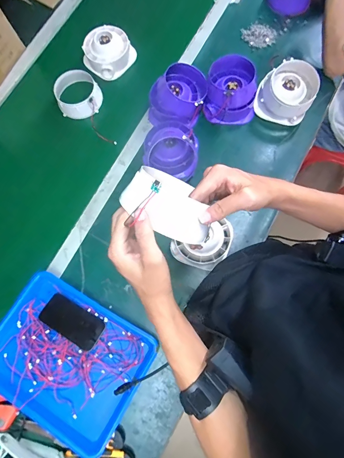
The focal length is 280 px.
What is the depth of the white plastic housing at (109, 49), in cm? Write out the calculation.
Edge pixels: (88, 32), (126, 70)
Actual size parallel to the image plane: about 15.6 cm
Apparent size = sqrt((126 - 88)^2 + (70 - 32)^2) = 54 px
Distance from the camera = focal length * actual size / apparent size = 280 * 15.6 / 54 = 80.9 cm
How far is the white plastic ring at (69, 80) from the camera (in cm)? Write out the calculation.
Edge pixels: (78, 69), (78, 119)
Actual size parallel to the image plane: about 13.9 cm
Apparent size = 119 - 69 = 50 px
Distance from the camera = focal length * actual size / apparent size = 280 * 13.9 / 50 = 77.8 cm
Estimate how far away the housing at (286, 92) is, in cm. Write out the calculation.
Edge pixels: (305, 61), (268, 121)
Actual size parallel to the image plane: about 18.2 cm
Apparent size = sqrt((305 - 268)^2 + (121 - 61)^2) = 70 px
Distance from the camera = focal length * actual size / apparent size = 280 * 18.2 / 70 = 72.8 cm
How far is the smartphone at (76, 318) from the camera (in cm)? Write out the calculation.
Edge pixels: (46, 304), (98, 339)
Actual size parallel to the image plane: about 14.3 cm
Apparent size = sqrt((98 - 46)^2 + (339 - 304)^2) = 63 px
Distance from the camera = focal length * actual size / apparent size = 280 * 14.3 / 63 = 63.6 cm
